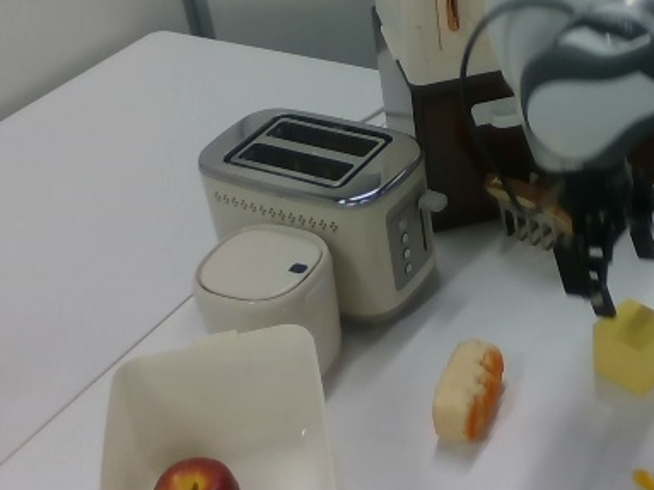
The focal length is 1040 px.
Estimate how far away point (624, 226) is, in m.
1.005
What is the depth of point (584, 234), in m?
0.967
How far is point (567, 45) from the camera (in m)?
0.784
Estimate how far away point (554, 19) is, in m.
0.860
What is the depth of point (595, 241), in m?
0.971
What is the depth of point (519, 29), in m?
0.865
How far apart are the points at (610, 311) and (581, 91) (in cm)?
31.5
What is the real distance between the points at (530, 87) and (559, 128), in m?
0.039
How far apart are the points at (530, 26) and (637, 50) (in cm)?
15.0
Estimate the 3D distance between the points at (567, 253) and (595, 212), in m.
0.045
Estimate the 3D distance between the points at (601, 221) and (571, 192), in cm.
5.0
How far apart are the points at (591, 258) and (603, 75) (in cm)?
28.2
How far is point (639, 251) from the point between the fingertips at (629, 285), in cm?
4.4
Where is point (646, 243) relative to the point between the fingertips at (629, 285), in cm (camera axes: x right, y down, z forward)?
2.0, -4.1, 1.4
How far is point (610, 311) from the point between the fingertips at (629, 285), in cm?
5.1
